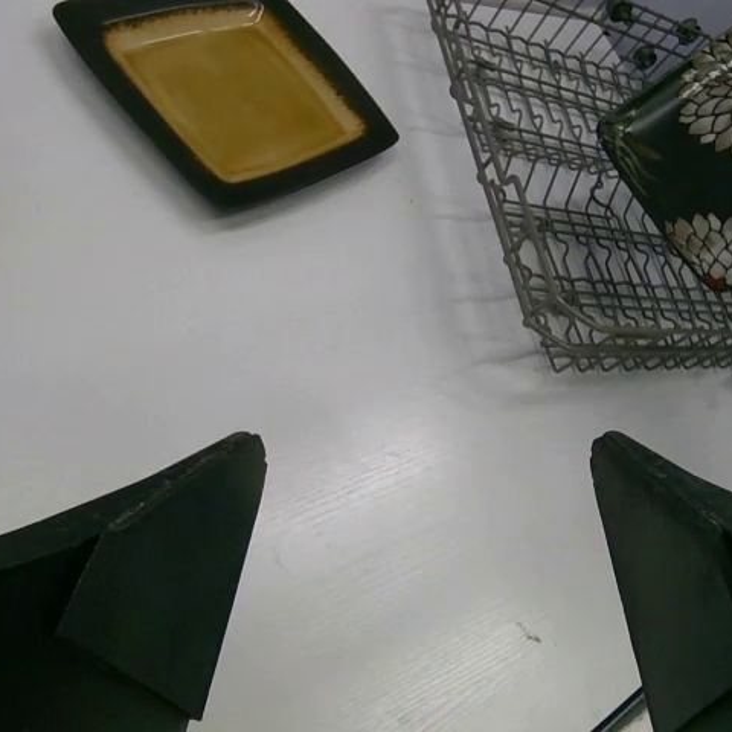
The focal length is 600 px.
Question: Which edge of the photo, right or left, is the amber plate at pixel (x=235, y=87) farther from?
Answer: right

Question: To centre the amber plate at pixel (x=235, y=87) by trimming the frame, which side should I trim, right or left?
Answer: right

